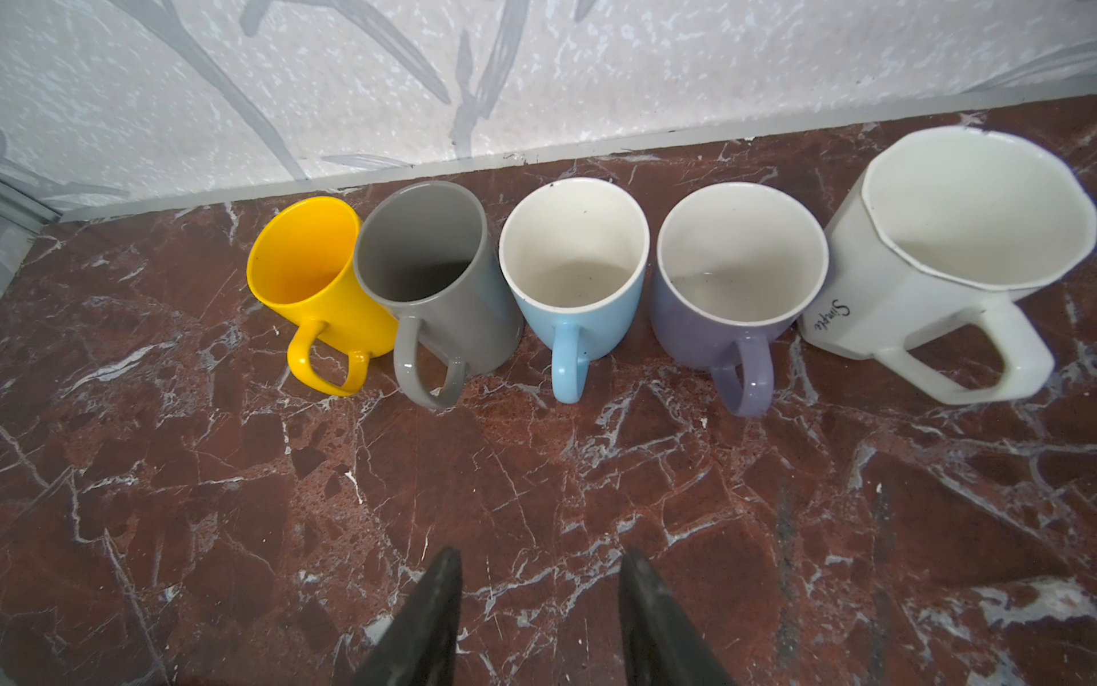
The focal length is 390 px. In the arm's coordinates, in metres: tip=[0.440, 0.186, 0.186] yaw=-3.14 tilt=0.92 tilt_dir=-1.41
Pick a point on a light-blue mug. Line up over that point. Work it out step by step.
Light-blue mug: at (576, 239)
Going straight down, the gripper lands at: (584, 548)
Gap right in the picture: about 0.009 m, after correcting for the viewing angle (in raw pixels, the point is left of the landing spot)
Gap up in the picture: about 0.178 m
Picture right, in the arm's axes = (cos(yaw), sin(yaw)) = (cos(-3.14), sin(-3.14)) = (-1.000, -0.002)
Picture up, in the arm's axes = (-sin(yaw), cos(yaw)) = (0.002, -1.000)
Move = gap right * picture right + gap up * picture up = 0.009 * (-1.000, -0.002) + 0.178 * (0.002, -1.000) = (-0.009, -0.178) m
Goal = tip + move = (0.440, 0.186) + (-0.009, -0.178) = (0.431, 0.008) m
Length of the move = sqrt((-0.009)^2 + (-0.178)^2) = 0.178 m
Lined up before moving (within 0.02 m)? 0.178 >= 0.02, so no
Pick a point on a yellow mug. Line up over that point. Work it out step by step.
Yellow mug: at (303, 279)
Going straight down, the gripper lands at: (584, 548)
Gap right in the picture: about -0.198 m
Gap up in the picture: about 0.172 m
Picture right, in the arm's axes = (cos(yaw), sin(yaw)) = (cos(-3.14), sin(-3.14)) = (-1.000, -0.002)
Picture up, in the arm's axes = (-sin(yaw), cos(yaw)) = (0.002, -1.000)
Move = gap right * picture right + gap up * picture up = -0.198 * (-1.000, -0.002) + 0.172 * (0.002, -1.000) = (0.198, -0.172) m
Goal = tip + move = (0.440, 0.186) + (0.198, -0.172) = (0.638, 0.014) m
Length of the move = sqrt(0.198^2 + (-0.172)^2) = 0.262 m
Lined up before moving (within 0.02 m)? 0.262 >= 0.02, so no
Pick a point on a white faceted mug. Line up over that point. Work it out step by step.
White faceted mug: at (965, 220)
Going straight down, the gripper lands at: (584, 548)
Gap right in the picture: about 0.216 m
Gap up in the picture: about 0.149 m
Picture right, in the arm's axes = (cos(yaw), sin(yaw)) = (cos(-3.14), sin(-3.14)) = (-1.000, -0.002)
Picture up, in the arm's axes = (-sin(yaw), cos(yaw)) = (0.002, -1.000)
Move = gap right * picture right + gap up * picture up = 0.216 * (-1.000, -0.002) + 0.149 * (0.002, -1.000) = (-0.216, -0.149) m
Goal = tip + move = (0.440, 0.186) + (-0.216, -0.149) = (0.224, 0.037) m
Length of the move = sqrt((-0.216)^2 + (-0.149)^2) = 0.262 m
Lined up before moving (within 0.02 m)? 0.262 >= 0.02, so no
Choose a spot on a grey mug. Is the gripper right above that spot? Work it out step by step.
Grey mug: at (428, 272)
Going straight down, the gripper lands at: (584, 548)
Gap right in the picture: about -0.096 m
Gap up in the picture: about 0.165 m
Picture right, in the arm's axes = (cos(yaw), sin(yaw)) = (cos(-3.14), sin(-3.14)) = (-1.000, -0.002)
Picture up, in the arm's axes = (-sin(yaw), cos(yaw)) = (0.002, -1.000)
Move = gap right * picture right + gap up * picture up = -0.096 * (-1.000, -0.002) + 0.165 * (0.002, -1.000) = (0.096, -0.165) m
Goal = tip + move = (0.440, 0.186) + (0.096, -0.165) = (0.536, 0.021) m
Length of the move = sqrt(0.096^2 + (-0.165)^2) = 0.191 m
Lined up (within 0.02 m)? 0.191 >= 0.02, so no
